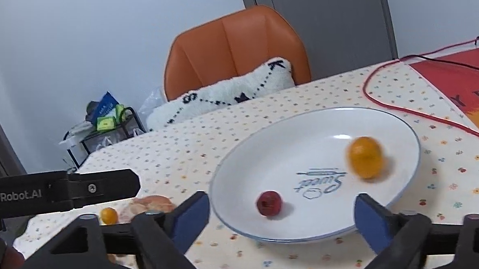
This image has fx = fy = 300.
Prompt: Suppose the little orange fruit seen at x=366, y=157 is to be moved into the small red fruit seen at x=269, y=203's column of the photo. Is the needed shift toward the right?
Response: no

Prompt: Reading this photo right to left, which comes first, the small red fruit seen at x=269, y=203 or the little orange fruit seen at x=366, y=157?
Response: the little orange fruit

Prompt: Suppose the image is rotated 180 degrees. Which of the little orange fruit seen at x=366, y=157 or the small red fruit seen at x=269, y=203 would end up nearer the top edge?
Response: the small red fruit

